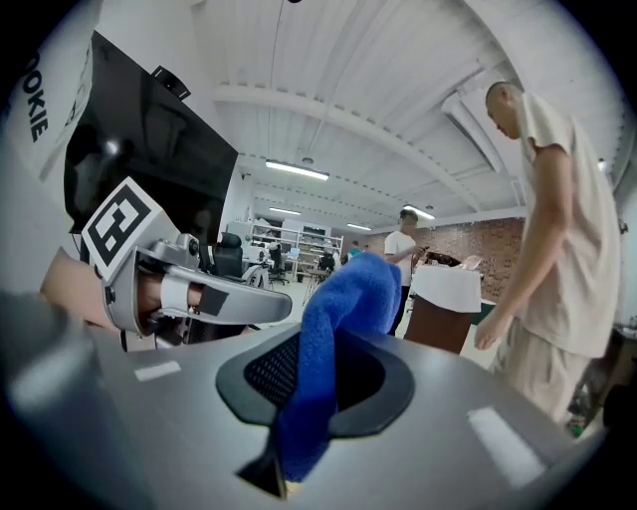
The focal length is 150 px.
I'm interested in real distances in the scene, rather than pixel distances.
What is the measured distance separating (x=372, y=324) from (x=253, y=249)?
289.2 centimetres

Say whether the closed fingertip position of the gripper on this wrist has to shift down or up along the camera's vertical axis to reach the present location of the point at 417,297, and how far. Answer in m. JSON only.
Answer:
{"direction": "down", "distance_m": 0.268}

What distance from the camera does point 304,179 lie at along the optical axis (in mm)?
3600

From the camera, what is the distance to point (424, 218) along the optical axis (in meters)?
4.380

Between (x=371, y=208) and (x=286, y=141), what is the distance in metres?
3.407

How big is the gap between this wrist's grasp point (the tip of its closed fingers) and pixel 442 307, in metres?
0.996

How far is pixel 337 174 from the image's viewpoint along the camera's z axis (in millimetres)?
3251

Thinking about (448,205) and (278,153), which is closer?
(278,153)

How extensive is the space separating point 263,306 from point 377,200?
14.963 ft

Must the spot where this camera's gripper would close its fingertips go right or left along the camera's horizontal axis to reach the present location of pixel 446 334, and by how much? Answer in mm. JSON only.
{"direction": "right", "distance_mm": 780}

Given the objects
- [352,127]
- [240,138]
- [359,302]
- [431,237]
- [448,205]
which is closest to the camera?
[359,302]

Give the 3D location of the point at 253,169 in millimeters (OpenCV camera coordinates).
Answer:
(-1659, -2008, 3309)

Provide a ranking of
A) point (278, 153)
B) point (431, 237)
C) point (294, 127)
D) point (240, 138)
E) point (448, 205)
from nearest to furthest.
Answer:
1. point (294, 127)
2. point (240, 138)
3. point (278, 153)
4. point (448, 205)
5. point (431, 237)

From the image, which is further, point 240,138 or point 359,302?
point 240,138

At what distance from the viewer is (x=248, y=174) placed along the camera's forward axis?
141.62 inches

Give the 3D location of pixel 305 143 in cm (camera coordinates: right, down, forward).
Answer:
(-26.5, -189.9, 234.9)

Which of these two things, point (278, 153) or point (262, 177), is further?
point (262, 177)

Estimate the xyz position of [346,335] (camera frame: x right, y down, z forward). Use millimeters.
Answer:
(15, 49, 79)

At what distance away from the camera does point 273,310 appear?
0.111 metres

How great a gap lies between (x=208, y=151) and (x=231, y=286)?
1067 millimetres

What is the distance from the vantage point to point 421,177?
2.622 m

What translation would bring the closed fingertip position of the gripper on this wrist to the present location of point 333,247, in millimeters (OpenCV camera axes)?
(463, -147, 4755)

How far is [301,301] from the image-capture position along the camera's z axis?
9.907ft

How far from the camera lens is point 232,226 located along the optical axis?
3.015 m

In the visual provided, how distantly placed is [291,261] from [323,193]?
2.311 meters

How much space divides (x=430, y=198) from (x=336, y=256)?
3.067 meters

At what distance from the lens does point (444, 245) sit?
3.588 metres
